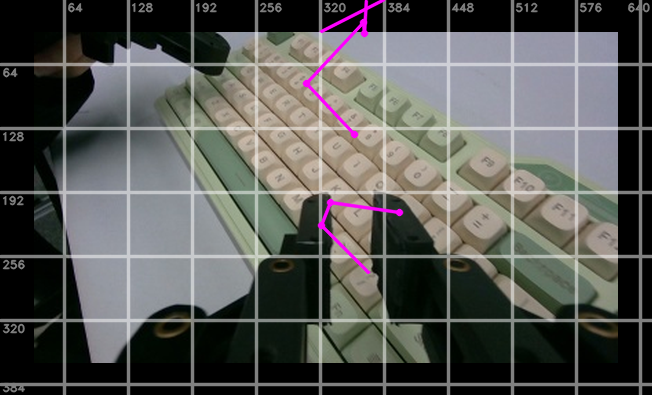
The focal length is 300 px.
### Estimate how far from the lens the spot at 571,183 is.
About 13.9cm from the camera.

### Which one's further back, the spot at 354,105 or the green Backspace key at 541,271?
The spot at 354,105, I'd say.

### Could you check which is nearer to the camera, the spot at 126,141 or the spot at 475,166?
Closer: the spot at 475,166

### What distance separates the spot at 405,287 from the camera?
7.5cm.

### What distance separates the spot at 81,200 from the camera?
Depth: 22.1cm.

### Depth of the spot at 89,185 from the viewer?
Maybe 23.0cm.

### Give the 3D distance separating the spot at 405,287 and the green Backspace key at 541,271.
Roughly 7.8cm in a straight line.

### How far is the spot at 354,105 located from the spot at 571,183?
Just about 12.4cm.

